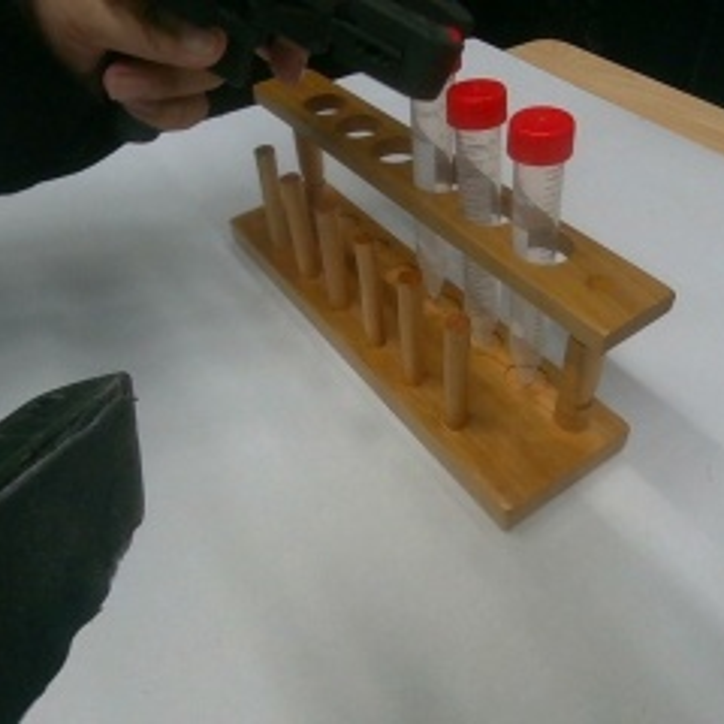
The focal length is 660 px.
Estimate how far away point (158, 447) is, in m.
0.288
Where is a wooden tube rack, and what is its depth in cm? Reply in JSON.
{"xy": [535, 429], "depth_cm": 26.8}
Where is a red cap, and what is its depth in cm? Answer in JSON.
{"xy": [541, 128], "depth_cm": 20.3}
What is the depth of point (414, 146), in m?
0.258
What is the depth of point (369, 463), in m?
0.278
